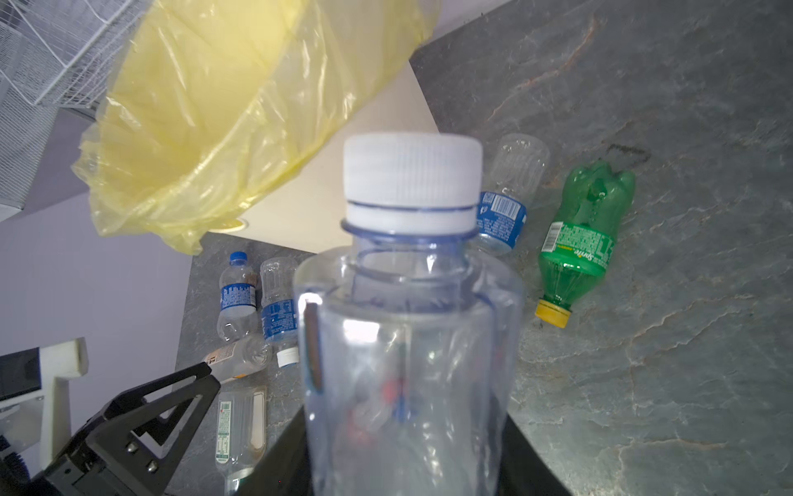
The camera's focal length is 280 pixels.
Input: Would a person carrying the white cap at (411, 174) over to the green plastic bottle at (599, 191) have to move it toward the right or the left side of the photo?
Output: Right.
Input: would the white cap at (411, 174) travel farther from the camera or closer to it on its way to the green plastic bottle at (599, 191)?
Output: Farther.
